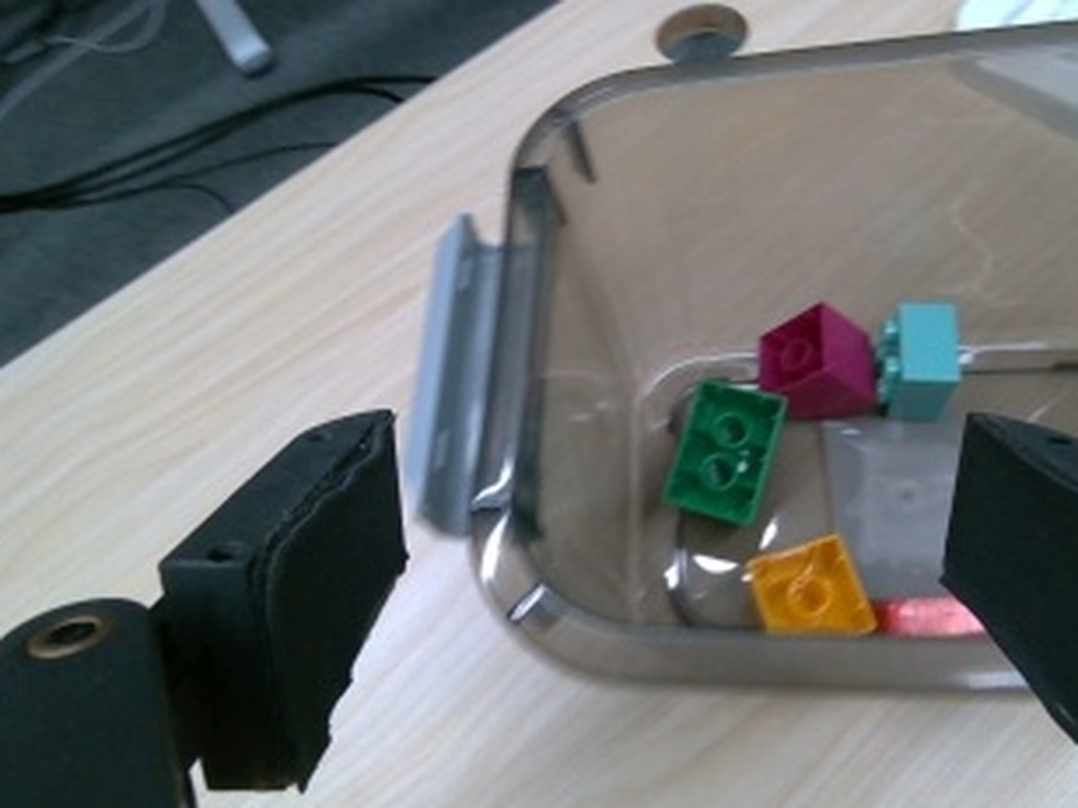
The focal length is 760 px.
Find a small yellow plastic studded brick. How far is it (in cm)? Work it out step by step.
Pixel: (806, 585)
Opposite edges: (762, 609), (859, 580)
Size in pixels = sqrt((859 - 762)**2 + (609 - 580)**2) = 101 px
Real size ~ 3.2 cm
Distance = focal length * real size / size in pixels = 760 * 3.2 / 101 = 24.1 cm
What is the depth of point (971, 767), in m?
0.237
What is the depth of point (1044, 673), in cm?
8.3
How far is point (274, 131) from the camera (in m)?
1.348
